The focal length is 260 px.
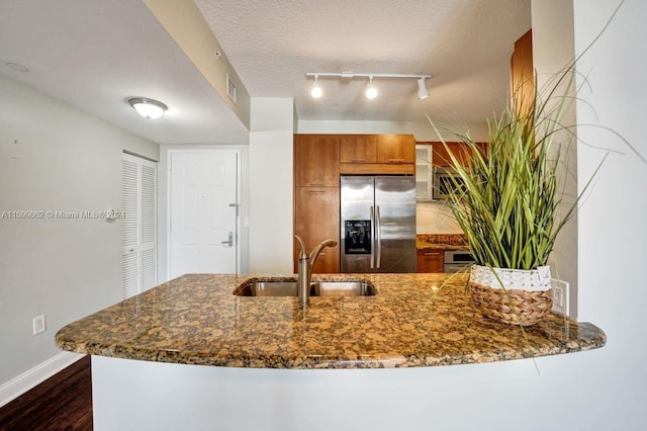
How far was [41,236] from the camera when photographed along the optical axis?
202cm

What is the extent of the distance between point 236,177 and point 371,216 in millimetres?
1839

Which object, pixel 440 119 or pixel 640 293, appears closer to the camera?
pixel 640 293

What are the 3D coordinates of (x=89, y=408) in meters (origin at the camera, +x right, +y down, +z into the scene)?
(-1.52, 1.25, 1.72)

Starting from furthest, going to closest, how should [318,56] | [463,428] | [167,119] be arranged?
1. [167,119]
2. [318,56]
3. [463,428]

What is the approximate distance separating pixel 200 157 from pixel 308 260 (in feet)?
9.88

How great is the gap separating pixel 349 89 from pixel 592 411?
2.78 meters

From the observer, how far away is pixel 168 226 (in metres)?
3.51

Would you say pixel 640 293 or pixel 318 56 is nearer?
pixel 640 293

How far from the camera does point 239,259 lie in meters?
3.49

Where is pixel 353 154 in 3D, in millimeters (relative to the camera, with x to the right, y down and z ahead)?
(347, -711, 3078)

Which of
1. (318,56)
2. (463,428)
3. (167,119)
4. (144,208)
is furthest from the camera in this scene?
(144,208)

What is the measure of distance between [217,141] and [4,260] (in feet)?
7.12

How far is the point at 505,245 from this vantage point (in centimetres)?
82

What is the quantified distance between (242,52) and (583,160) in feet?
7.44

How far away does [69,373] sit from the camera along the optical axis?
2.10 m

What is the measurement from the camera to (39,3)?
1.10 metres

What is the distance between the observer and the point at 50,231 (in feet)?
6.84

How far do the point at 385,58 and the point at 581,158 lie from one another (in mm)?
1777

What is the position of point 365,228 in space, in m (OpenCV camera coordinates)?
(0.48, 0.14, 3.01)

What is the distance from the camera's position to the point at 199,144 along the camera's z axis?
3.49m

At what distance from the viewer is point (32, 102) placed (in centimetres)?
194

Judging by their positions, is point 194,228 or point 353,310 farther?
point 194,228
